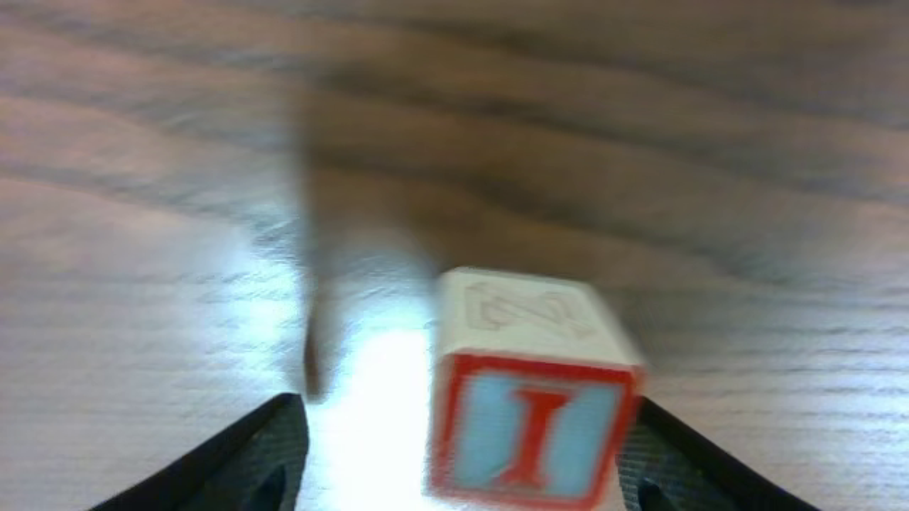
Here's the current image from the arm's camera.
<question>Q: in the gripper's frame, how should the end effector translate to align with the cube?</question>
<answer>right: 1 cm; up: 3 cm</answer>
